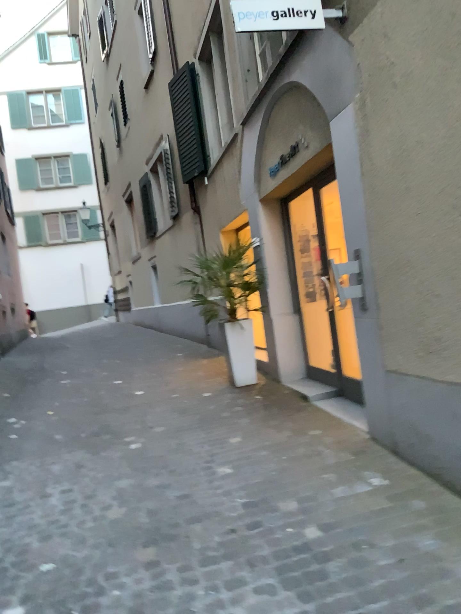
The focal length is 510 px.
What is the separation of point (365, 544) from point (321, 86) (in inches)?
111

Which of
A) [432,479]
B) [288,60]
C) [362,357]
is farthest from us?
[288,60]

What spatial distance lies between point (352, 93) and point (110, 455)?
9.77 ft

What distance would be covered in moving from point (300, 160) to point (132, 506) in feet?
9.09

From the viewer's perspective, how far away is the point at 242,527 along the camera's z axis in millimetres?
2520

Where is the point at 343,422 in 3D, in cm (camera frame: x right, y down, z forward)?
(88, 95, 397)

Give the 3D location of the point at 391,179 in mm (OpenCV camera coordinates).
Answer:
(885, -659, 2795)

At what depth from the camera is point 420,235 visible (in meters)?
2.58

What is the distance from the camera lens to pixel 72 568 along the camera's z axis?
2.33 m

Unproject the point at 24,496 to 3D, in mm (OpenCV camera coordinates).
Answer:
(-1289, 1232, 3209)

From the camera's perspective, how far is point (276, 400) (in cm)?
477

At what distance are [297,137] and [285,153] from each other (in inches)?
11.1

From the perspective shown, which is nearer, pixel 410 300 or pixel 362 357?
pixel 410 300

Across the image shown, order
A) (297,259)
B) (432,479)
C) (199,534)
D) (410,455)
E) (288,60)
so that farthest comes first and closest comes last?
(297,259)
(288,60)
(410,455)
(432,479)
(199,534)

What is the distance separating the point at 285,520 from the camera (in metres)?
2.55

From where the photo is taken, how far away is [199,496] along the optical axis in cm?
291

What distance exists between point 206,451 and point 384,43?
2.79m

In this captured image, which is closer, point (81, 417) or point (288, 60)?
point (288, 60)

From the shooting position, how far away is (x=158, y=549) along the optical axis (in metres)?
2.41

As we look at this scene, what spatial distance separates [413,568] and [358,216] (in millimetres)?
2022

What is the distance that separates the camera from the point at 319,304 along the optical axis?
475 cm

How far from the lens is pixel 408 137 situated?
2.59 meters
